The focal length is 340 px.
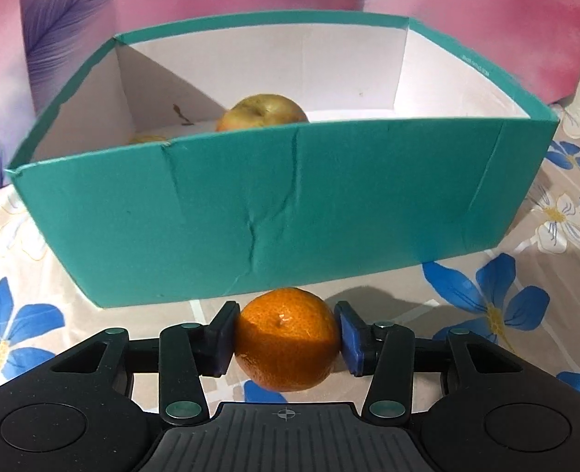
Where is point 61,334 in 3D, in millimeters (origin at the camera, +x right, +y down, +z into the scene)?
(-140, 61, 172)

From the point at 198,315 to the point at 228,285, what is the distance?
2.5 cm

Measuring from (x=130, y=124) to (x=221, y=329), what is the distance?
0.884 feet

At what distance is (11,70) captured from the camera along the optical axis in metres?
0.214

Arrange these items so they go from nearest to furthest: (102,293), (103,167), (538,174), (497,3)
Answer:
1. (103,167)
2. (102,293)
3. (538,174)
4. (497,3)

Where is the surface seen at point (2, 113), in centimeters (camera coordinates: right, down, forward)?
(-27.6, -11.5, 22.9)

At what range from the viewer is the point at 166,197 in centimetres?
13.1

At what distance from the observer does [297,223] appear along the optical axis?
0.158 meters

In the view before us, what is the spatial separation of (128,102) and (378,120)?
10.30 inches

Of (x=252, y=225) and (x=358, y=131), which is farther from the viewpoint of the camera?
(x=252, y=225)

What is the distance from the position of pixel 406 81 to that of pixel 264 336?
0.297m

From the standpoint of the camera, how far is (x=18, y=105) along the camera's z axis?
23.5cm

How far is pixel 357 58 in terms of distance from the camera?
0.297 meters

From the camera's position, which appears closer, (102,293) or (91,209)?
(91,209)

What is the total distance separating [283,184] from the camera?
138 mm

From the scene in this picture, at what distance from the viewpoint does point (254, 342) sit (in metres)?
0.119

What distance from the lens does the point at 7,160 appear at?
0.833 ft

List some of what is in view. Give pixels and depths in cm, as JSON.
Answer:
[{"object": "orange mandarin", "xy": [286, 339], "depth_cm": 11.8}, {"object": "yellow-brown apple", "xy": [262, 114], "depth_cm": 22.9}, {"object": "teal cardboard box", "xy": [274, 207], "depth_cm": 14.7}]
